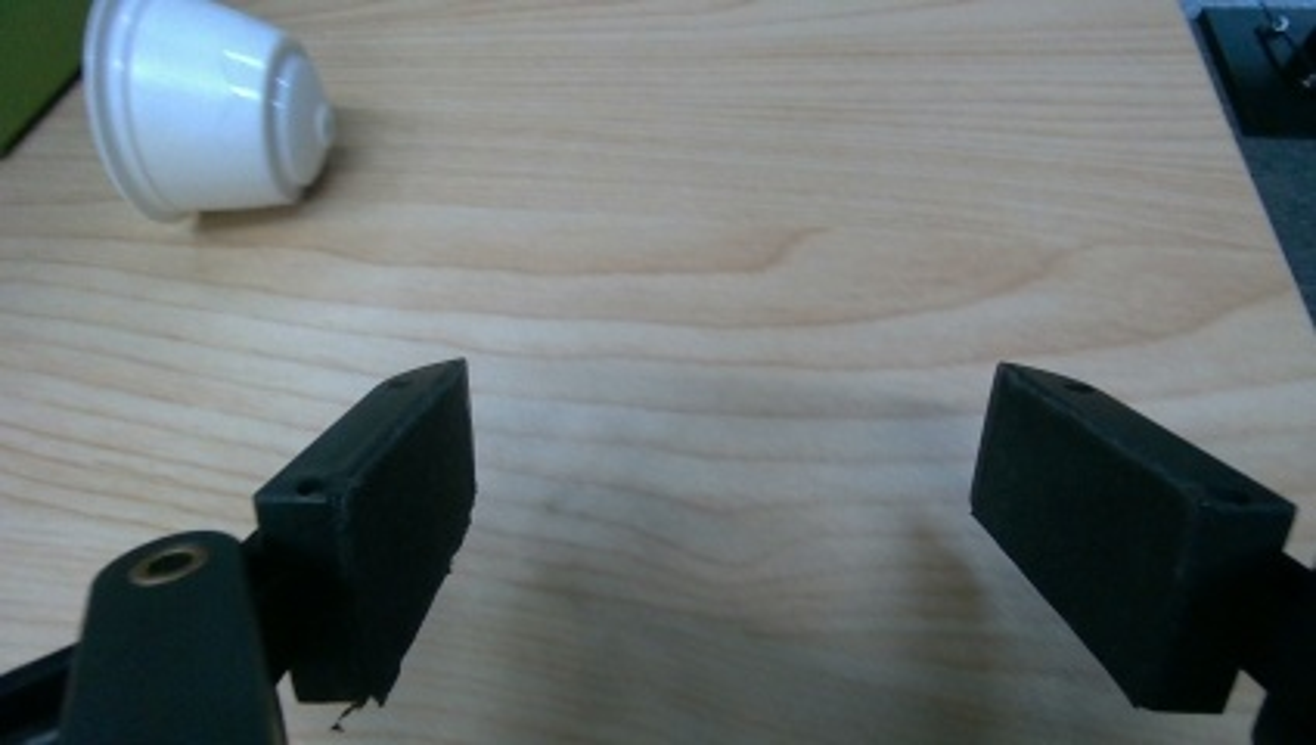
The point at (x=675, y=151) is 0.0 cm above the tabletop.
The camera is 11.2 cm above the tabletop.
